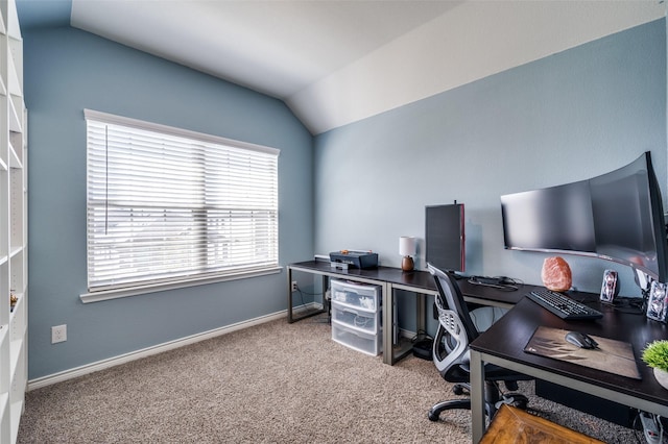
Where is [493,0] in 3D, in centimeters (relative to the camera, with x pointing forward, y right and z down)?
(188, 106, -148)

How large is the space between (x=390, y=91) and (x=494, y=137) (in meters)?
1.07

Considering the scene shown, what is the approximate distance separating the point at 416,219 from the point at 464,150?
75 cm

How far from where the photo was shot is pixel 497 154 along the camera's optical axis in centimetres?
228

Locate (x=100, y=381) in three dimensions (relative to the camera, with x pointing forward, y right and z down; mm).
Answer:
(2076, -1717, 1179)

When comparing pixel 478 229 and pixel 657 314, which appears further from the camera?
pixel 478 229

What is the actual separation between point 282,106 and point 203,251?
195 cm

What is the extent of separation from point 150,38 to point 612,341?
11.3 ft

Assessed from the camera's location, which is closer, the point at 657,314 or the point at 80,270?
the point at 657,314

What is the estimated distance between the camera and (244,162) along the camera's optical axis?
3.19m

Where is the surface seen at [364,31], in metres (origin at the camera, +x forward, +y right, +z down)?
(2.26, 0.25, -1.53)

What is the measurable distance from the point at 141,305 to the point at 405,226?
8.32 ft

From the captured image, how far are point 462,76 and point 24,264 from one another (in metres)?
3.34

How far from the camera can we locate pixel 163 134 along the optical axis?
258cm

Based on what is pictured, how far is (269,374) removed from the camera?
7.12 ft

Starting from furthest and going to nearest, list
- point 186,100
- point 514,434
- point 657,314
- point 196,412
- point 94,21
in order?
point 186,100, point 94,21, point 196,412, point 657,314, point 514,434

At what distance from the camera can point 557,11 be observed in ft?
5.96

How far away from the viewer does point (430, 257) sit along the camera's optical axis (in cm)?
248

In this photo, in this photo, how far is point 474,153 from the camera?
240 cm

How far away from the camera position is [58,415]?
172cm

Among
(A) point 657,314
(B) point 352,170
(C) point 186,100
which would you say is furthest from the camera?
(B) point 352,170

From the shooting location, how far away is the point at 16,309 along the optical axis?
1.43 meters
